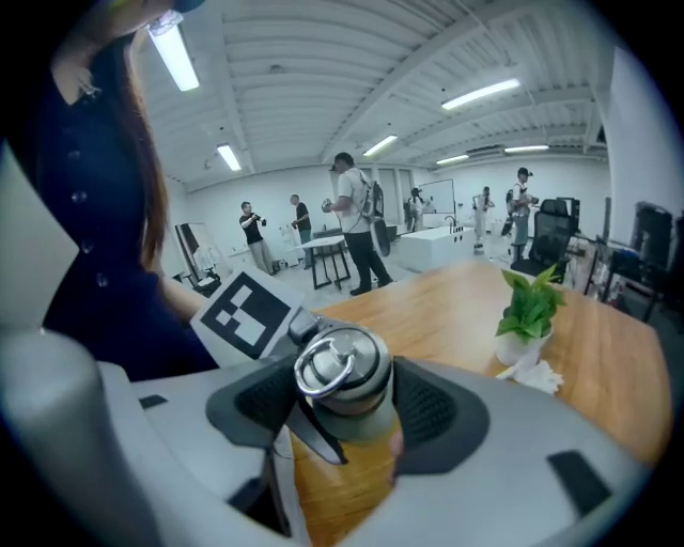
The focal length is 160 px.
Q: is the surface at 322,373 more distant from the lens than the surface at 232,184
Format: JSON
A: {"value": false}
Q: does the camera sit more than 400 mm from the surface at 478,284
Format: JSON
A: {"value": true}
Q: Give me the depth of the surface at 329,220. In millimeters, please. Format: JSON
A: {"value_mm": 4415}
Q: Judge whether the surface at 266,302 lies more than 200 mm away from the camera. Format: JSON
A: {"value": false}
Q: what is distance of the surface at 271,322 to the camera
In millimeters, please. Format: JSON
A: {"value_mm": 116}
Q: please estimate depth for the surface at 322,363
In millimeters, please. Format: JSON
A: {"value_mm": 78}
